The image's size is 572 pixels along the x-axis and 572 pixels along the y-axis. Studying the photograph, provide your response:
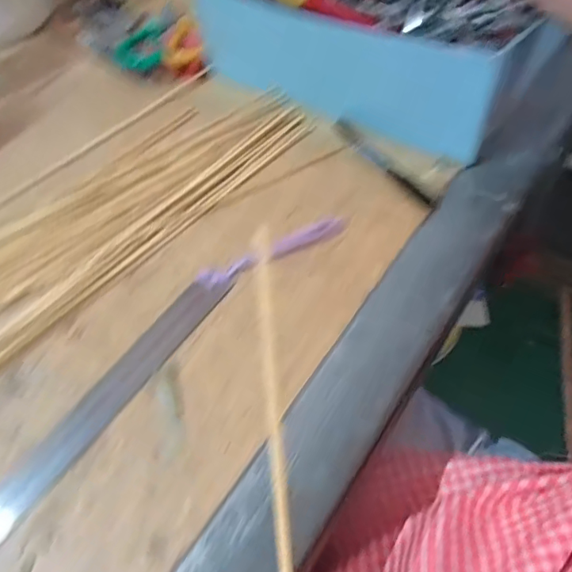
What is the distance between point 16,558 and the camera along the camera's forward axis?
0.28 m

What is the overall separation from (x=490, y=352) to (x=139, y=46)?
2.825ft

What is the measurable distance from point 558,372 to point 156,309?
90.8 cm

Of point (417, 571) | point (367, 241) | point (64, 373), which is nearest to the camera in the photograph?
point (417, 571)

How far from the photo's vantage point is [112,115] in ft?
1.71

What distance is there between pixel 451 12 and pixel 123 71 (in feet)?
1.17

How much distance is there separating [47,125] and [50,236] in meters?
0.17

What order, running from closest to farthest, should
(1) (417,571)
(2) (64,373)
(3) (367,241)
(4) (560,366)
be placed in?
(1) (417,571) → (2) (64,373) → (3) (367,241) → (4) (560,366)

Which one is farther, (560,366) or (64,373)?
(560,366)

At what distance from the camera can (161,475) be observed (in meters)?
0.30

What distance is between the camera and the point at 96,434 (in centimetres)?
32.2

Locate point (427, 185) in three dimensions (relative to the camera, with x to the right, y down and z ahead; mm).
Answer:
(119, -85, 415)

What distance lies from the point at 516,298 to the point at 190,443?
94.1cm

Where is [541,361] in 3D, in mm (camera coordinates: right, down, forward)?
(523, 155, 1004)

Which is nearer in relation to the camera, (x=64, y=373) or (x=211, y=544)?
(x=211, y=544)

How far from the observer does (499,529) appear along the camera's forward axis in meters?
0.34

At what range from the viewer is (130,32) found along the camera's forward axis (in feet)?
1.92

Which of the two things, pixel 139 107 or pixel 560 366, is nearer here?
pixel 139 107

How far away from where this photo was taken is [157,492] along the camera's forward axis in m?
0.30

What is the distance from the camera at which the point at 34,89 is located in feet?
1.80

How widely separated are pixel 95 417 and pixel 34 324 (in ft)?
0.31

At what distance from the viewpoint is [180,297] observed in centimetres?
37.3

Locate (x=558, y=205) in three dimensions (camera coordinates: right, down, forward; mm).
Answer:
(549, -162, 988)
